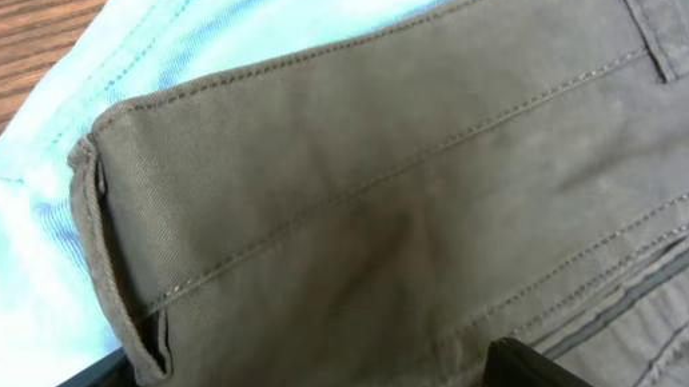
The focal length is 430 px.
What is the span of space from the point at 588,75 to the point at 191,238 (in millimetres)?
129

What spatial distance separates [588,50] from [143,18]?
0.14 metres

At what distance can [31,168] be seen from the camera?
115 millimetres

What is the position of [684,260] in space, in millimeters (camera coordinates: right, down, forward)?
(103, 21, 135)

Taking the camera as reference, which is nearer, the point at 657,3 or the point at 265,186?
the point at 265,186

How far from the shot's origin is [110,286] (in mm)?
104

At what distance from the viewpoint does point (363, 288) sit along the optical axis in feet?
0.41

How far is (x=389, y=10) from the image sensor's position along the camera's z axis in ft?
0.43

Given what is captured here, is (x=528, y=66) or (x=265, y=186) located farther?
(x=528, y=66)

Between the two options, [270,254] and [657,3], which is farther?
[657,3]

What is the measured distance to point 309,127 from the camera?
0.409 ft

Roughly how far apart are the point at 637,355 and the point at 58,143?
17.7 cm

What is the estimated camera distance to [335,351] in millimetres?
120

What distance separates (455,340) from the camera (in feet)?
0.41

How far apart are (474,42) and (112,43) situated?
0.11 metres

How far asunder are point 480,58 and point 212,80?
0.08m

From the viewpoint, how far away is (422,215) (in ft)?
0.43

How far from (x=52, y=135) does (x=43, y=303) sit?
4.6 cm

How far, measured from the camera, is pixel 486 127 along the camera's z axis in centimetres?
13.5

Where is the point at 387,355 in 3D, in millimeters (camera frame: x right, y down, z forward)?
(12, 46, 123)

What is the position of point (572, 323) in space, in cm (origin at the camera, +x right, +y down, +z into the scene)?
(6.7, 3.8, 12.9)
